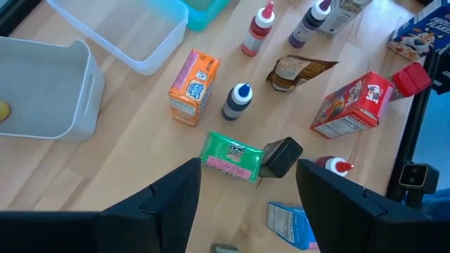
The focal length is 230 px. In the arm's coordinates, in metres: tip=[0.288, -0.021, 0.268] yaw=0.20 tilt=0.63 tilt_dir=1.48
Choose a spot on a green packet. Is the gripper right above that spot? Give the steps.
Green packet: pixel (227, 155)
Going straight down, the gripper lands at: (199, 182)
Error right in the image: about 0.021 m
Error up in the image: about 0.027 m
Image right, in the arm's axes = (cos(yaw), sin(yaw)) = (cos(0.20), sin(0.20)) = (0.980, 0.199)
Image up, in the arm's axes = (-sin(yaw), cos(yaw)) = (-0.199, 0.980)
Move = error right * image right + error up * image up = 0.021 * (0.980, 0.199) + 0.027 * (-0.199, 0.980) = (0.015, 0.031) m
Goal = tip + move = (0.288, -0.021) + (0.015, 0.031) = (0.303, 0.010) m
Length of the move = sqrt(0.015^2 + 0.031^2) = 0.034 m
Lined up (within 0.02 m)? 0.034 >= 0.02, so no
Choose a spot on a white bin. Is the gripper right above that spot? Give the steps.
White bin: pixel (52, 83)
Going straight down, the gripper lands at: (199, 182)
Error right in the image: about -0.241 m
Error up in the image: about 0.154 m
Image right, in the arm's axes = (cos(yaw), sin(yaw)) = (cos(0.20), sin(0.20)) = (0.980, 0.199)
Image up, in the arm's axes = (-sin(yaw), cos(yaw)) = (-0.199, 0.980)
Move = error right * image right + error up * image up = -0.241 * (0.980, 0.199) + 0.154 * (-0.199, 0.980) = (-0.267, 0.103) m
Goal = tip + move = (0.288, -0.021) + (-0.267, 0.103) = (0.021, 0.082) m
Length of the move = sqrt((-0.267)^2 + 0.103^2) = 0.286 m
Lined up (within 0.02 m)? 0.286 >= 0.02, so no
